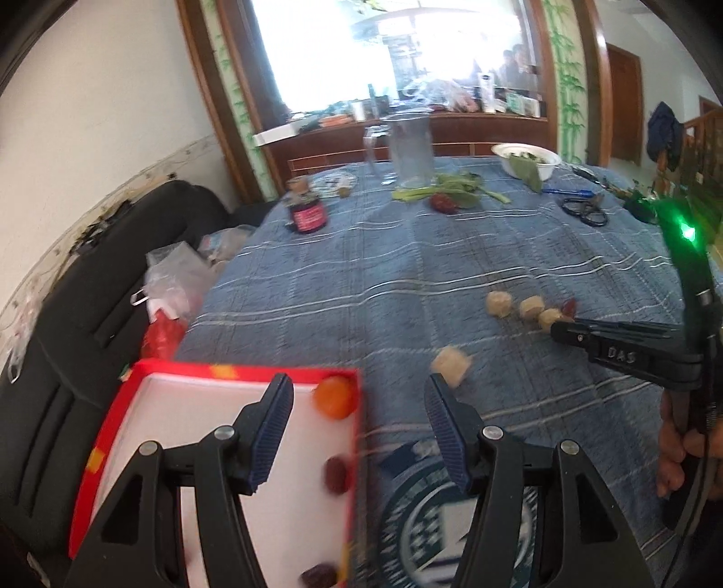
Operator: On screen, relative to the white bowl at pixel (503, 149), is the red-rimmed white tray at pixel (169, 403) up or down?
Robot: Down
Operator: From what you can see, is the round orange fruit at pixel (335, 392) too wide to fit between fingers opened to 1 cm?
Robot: Yes
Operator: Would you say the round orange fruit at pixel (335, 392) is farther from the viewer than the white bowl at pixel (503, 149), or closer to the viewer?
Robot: Closer
